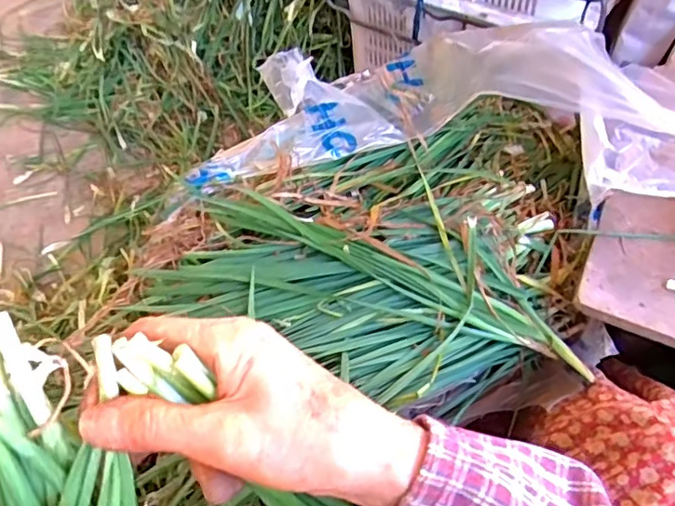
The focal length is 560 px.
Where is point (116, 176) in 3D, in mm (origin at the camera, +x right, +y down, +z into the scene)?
(-467, -163, 1220)

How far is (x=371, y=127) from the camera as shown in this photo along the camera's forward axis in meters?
0.68

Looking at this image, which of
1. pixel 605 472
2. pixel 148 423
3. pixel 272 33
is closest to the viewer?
pixel 148 423

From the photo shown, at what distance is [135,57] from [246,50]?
271 millimetres

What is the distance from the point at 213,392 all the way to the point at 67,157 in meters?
1.20

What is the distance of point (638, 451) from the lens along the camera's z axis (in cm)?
39.9

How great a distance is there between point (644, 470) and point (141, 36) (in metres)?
1.37

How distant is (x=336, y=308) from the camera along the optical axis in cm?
52.4

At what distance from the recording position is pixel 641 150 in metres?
0.61

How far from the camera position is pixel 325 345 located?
0.50 metres

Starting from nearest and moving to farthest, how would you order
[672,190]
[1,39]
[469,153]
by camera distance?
[672,190]
[469,153]
[1,39]

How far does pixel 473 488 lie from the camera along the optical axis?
21.9 cm

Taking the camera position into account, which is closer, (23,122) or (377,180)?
(377,180)

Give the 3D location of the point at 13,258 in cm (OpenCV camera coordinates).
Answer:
(-60.2, 1.0, 107.9)

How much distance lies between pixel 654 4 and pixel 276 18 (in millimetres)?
774

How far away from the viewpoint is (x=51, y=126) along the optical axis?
135.1 centimetres

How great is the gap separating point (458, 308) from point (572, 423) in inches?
5.34

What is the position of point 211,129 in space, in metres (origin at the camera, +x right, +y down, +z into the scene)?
(-0.282, -0.278, 1.288)

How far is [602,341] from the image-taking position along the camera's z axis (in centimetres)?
50.2

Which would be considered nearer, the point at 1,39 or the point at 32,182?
the point at 32,182

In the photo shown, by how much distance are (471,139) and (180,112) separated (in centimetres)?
75.8

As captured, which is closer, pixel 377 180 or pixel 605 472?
pixel 605 472

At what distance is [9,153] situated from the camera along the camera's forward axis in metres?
1.29
